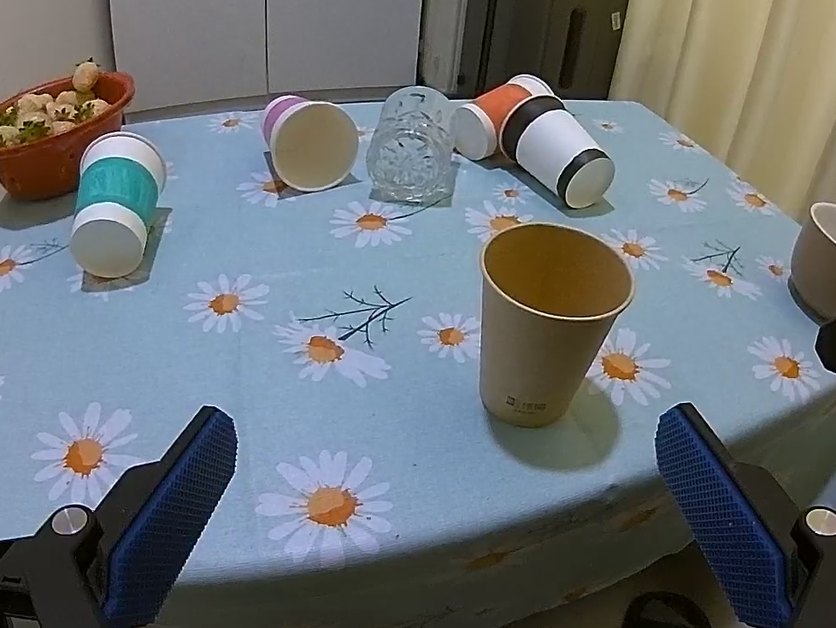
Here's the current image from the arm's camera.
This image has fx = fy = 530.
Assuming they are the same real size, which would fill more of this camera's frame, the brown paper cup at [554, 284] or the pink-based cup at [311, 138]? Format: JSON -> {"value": "the brown paper cup"}
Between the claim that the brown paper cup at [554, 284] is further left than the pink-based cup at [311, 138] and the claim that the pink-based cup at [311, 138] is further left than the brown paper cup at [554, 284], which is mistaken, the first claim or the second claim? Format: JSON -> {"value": "the first claim"}
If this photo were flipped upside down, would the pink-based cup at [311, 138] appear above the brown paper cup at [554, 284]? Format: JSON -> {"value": "no"}
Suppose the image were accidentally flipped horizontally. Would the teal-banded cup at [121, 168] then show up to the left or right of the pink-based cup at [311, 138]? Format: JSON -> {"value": "right"}
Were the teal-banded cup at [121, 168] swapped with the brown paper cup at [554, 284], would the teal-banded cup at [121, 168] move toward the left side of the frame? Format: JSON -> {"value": "no"}
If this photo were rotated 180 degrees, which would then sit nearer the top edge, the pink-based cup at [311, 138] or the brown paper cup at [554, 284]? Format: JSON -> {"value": "the brown paper cup"}
